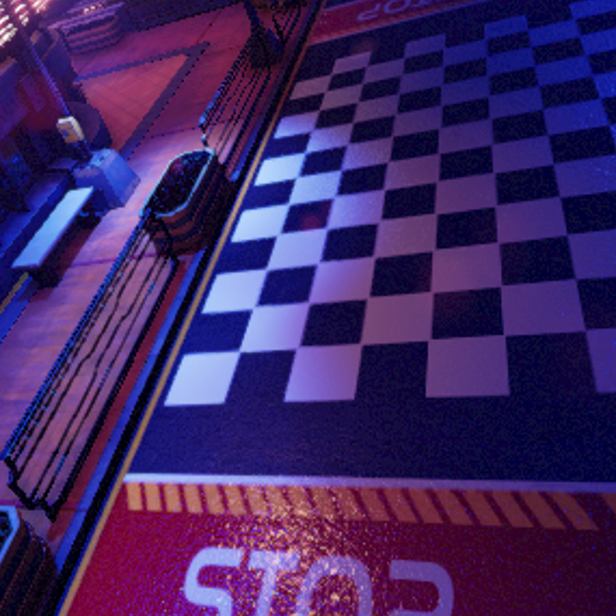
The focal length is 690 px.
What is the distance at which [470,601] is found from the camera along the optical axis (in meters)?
7.03

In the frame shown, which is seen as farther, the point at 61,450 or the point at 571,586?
the point at 61,450

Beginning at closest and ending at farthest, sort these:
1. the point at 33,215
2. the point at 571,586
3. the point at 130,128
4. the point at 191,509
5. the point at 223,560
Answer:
1. the point at 571,586
2. the point at 223,560
3. the point at 191,509
4. the point at 33,215
5. the point at 130,128

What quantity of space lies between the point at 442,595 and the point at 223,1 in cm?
2332

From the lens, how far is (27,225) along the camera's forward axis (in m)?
13.7

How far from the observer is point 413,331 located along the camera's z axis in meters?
9.61

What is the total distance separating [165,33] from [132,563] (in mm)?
20054

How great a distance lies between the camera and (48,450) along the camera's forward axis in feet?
31.8

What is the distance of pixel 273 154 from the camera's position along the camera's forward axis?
14.5m

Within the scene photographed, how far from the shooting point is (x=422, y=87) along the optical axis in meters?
14.6

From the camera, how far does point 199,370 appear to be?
10273 millimetres

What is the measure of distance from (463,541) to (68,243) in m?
9.80

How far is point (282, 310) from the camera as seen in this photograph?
10.7 meters

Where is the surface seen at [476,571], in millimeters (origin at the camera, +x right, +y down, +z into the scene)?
(1512, 2369, 7205)

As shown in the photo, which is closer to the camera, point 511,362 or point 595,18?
point 511,362

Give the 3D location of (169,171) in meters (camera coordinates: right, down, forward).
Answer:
(-2.77, -2.73, 13.24)

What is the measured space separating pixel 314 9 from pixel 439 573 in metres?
17.5

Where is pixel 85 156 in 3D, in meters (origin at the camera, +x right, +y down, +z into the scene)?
(-4.90, -3.33, 14.38)

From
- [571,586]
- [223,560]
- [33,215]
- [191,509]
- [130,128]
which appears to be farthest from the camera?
[130,128]

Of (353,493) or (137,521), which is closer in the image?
(353,493)

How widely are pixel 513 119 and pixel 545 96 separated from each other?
890mm

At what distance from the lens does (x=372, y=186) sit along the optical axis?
1242 centimetres

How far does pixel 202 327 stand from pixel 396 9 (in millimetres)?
12167
